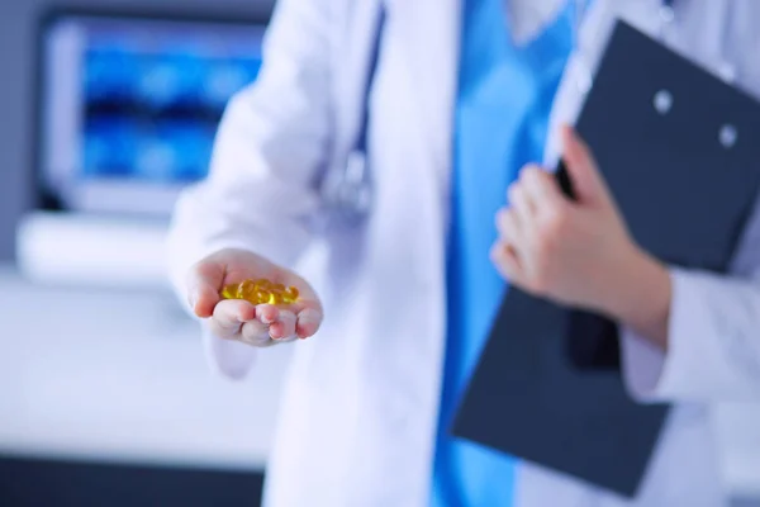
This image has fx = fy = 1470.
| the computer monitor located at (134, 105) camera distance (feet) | 8.3 |
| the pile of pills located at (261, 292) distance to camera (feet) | 3.4 |
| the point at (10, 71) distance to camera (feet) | 8.9 |
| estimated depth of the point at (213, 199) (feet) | 4.1 |
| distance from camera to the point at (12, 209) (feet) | 9.1 |
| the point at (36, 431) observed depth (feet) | 6.3 |
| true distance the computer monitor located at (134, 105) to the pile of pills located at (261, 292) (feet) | 5.0 |
